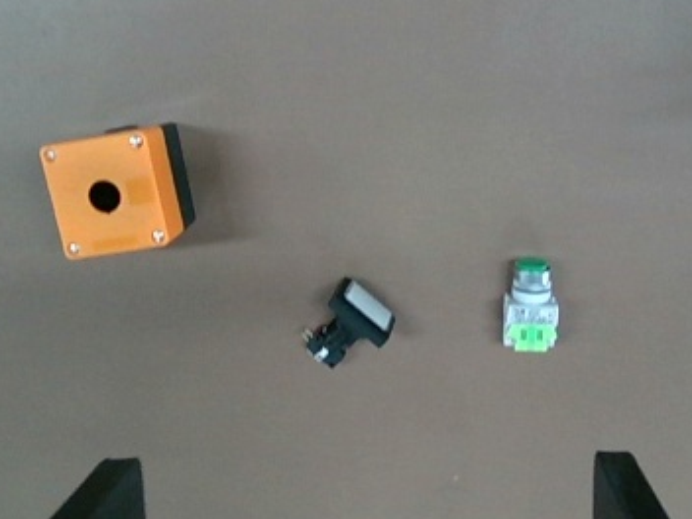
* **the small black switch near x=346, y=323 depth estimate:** 21.3 inches.
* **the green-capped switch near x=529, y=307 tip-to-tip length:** 2.6 inches.
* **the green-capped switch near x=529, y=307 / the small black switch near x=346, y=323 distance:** 5.2 inches.
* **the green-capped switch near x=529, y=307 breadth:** 1.5 inches.
